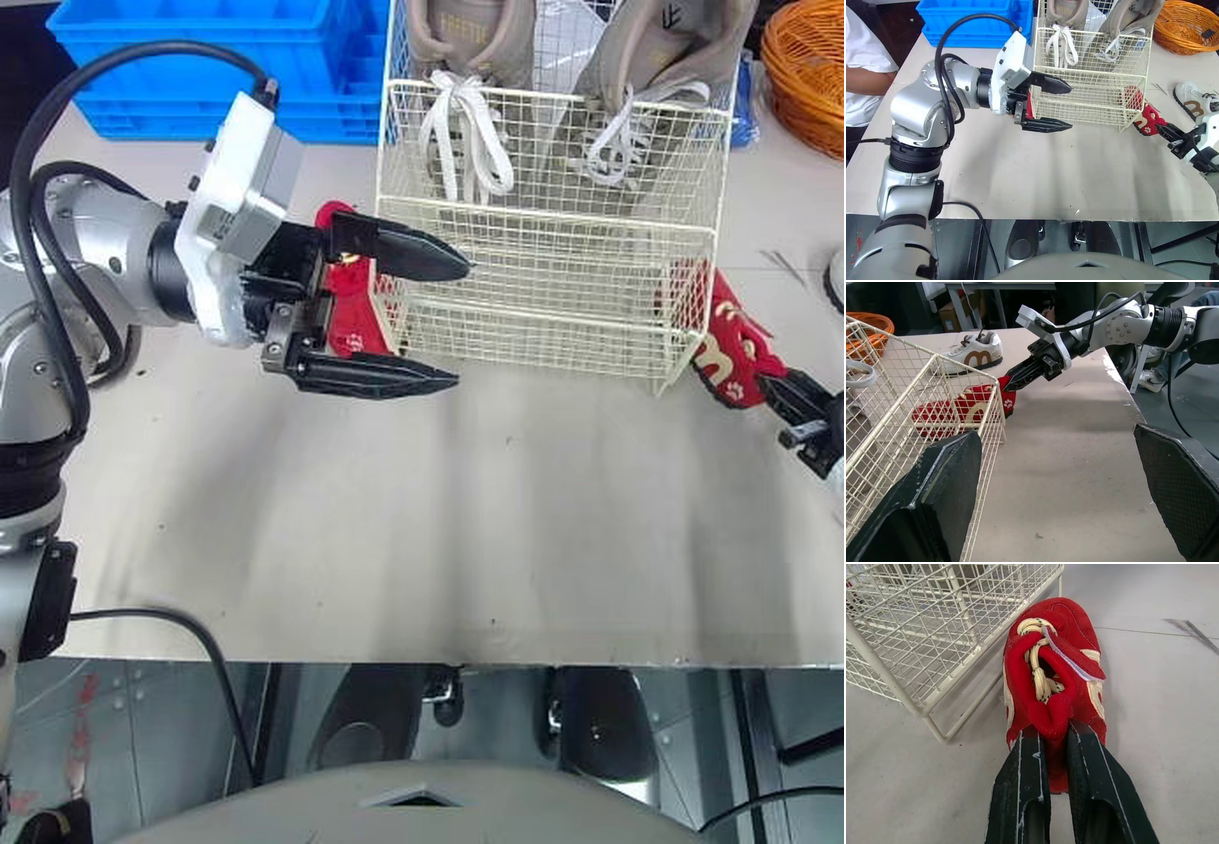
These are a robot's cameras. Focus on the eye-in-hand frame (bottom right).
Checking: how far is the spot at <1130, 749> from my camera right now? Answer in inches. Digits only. 5.4
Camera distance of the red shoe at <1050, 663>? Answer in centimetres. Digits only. 11.6
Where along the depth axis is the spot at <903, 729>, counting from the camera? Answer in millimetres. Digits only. 172
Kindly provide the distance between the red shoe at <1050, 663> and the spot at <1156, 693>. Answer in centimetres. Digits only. 9.3
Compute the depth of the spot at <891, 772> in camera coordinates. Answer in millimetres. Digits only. 148
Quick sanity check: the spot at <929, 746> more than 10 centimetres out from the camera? yes
